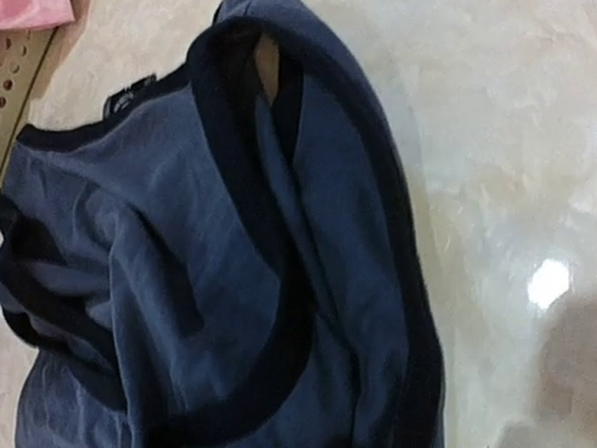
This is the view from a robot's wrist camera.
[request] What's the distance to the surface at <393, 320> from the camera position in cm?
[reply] Approximately 15.8 cm.
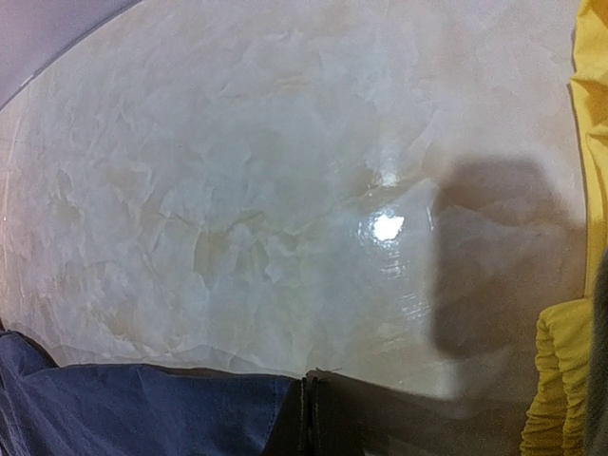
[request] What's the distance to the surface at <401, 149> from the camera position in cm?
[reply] Approximately 8.8 cm.
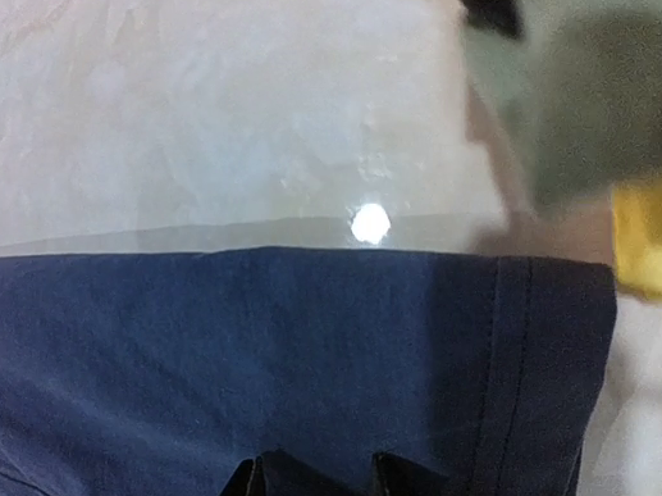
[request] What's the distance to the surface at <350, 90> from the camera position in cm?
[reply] Approximately 10.4 cm.
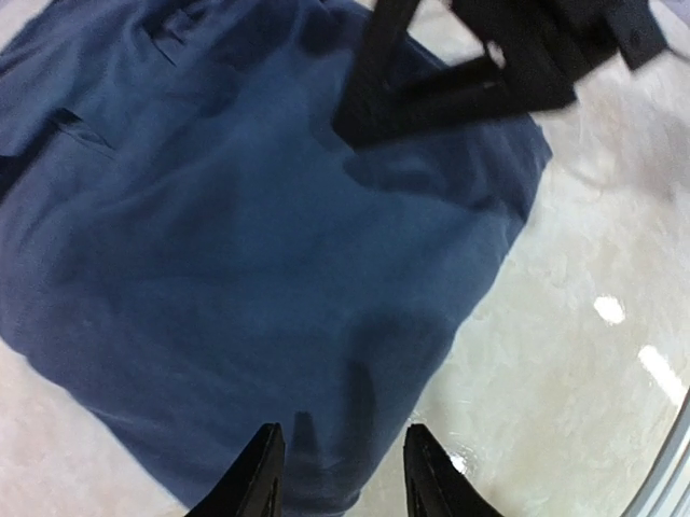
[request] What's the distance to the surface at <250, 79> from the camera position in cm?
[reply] Approximately 16.5 cm.
